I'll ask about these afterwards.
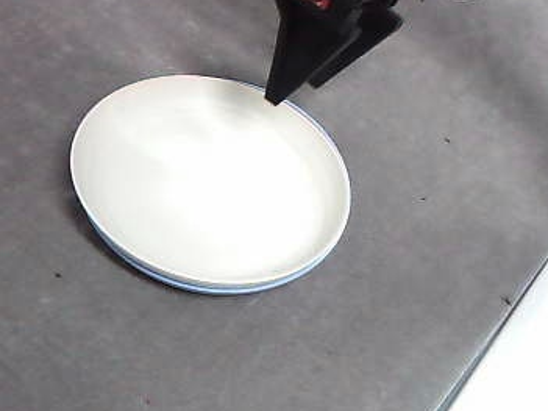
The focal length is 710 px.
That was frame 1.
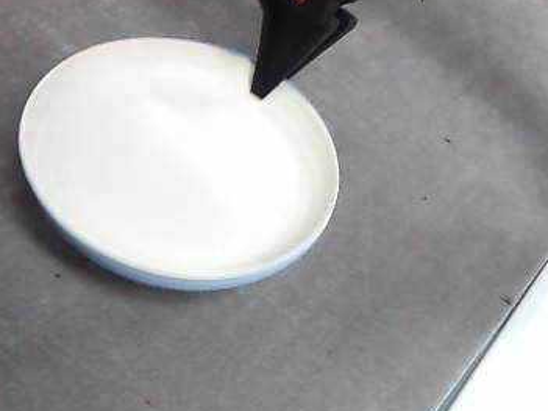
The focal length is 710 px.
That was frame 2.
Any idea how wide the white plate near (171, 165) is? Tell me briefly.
Around 22.1 cm across.
